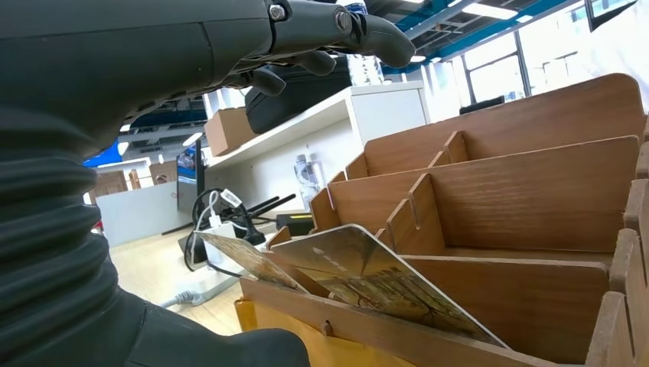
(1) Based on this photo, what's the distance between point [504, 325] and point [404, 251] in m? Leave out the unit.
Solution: 0.070
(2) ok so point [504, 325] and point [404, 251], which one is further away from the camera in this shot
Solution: point [404, 251]
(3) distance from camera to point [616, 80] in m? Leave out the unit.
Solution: 0.162
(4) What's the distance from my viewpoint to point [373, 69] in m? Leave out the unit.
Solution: 0.631
